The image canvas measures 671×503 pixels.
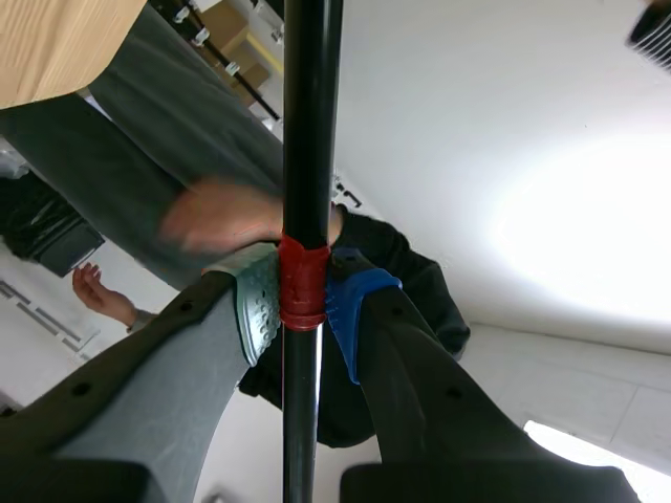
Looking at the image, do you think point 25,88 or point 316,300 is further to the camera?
point 25,88

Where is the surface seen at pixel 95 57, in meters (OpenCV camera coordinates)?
(-0.216, -0.169, 0.355)

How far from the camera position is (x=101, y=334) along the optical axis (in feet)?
7.849

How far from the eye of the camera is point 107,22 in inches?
12.85

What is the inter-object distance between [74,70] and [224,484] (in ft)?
9.259

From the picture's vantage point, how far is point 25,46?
28.1 cm

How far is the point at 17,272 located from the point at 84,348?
1.832 feet

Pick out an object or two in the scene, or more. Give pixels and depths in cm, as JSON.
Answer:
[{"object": "rod", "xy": [309, 137], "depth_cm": 10.3}]

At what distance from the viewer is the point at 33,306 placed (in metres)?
2.284

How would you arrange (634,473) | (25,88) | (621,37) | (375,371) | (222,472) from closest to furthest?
(375,371)
(25,88)
(621,37)
(634,473)
(222,472)

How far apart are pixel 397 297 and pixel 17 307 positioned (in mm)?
2832

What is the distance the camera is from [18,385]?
2.262 m

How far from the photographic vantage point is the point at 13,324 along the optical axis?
2.250 m

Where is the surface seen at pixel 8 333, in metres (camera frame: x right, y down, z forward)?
(-1.850, 0.470, 2.244)

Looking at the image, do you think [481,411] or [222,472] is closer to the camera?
[481,411]

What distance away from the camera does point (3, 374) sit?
2.240m

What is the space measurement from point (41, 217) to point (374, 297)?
221.0 centimetres

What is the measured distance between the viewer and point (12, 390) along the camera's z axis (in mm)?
2254
